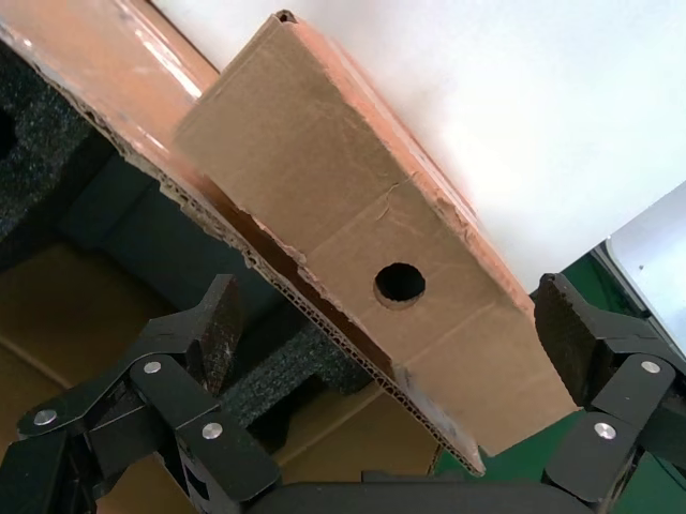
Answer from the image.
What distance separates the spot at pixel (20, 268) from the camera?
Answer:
Roughly 41 centimeters
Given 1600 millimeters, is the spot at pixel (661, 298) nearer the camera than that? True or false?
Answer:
True
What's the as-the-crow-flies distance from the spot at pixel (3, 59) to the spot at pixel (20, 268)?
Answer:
Roughly 19 centimeters
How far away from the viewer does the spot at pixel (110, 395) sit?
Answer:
Roughly 10 centimeters
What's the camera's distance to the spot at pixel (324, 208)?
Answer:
Roughly 15 centimeters
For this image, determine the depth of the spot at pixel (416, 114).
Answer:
Roughly 37 centimeters
